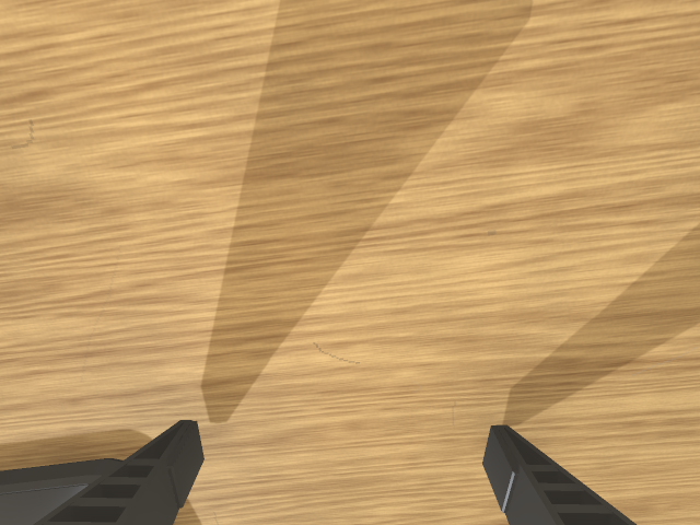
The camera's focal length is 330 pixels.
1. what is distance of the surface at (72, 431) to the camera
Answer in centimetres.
10.3 centimetres.
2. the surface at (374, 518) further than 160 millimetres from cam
No.
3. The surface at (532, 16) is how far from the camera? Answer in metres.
0.061 metres.
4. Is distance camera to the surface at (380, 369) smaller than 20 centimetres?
Yes.
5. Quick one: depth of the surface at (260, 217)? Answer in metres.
0.076 metres.
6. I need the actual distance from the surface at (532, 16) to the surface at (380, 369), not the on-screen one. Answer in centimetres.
8.6 centimetres.
